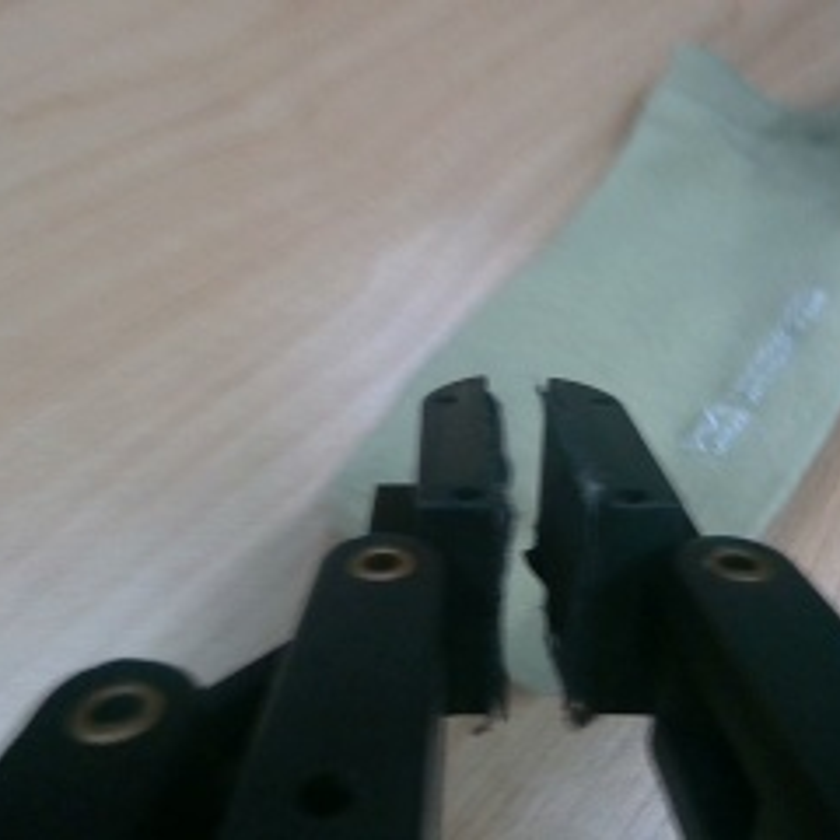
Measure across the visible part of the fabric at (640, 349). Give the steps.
Physical size ≈ 7.2 cm
Edge pixels: (535, 262), (797, 478)
Size in the image = √((797 - 535)² + (478 - 262)²) = 340 px
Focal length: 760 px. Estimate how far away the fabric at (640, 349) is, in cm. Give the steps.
Depth = focal length · physical size / size in the image = 760 · 7.2 / 340 = 16.1 cm
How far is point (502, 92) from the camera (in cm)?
20.4
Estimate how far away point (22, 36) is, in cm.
20.2
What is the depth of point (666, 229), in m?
0.176
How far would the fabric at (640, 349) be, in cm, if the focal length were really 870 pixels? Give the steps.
Depth = focal length · physical size / size in the image = 870 · 7.2 / 340 = 18.4 cm
